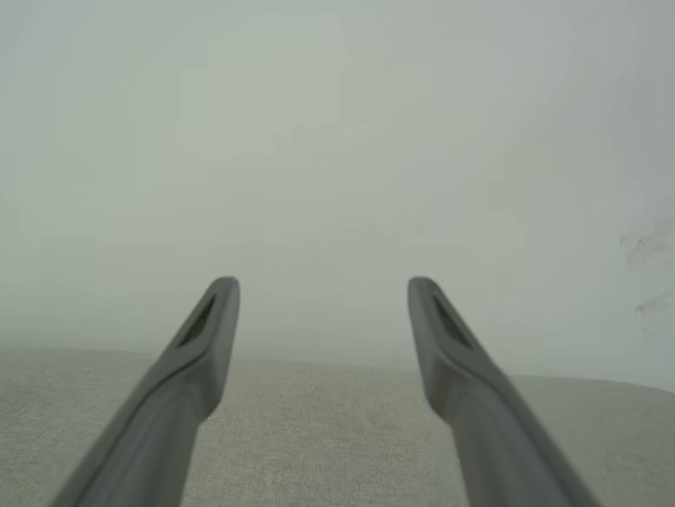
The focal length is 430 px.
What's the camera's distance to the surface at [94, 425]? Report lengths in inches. 14.4 inches
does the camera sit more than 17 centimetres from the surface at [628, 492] Yes
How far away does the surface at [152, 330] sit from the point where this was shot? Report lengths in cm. 67.9 centimetres
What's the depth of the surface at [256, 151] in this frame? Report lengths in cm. 58.5 centimetres
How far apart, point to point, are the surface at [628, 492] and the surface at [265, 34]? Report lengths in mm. 594 millimetres
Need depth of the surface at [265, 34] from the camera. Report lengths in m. 0.544 metres
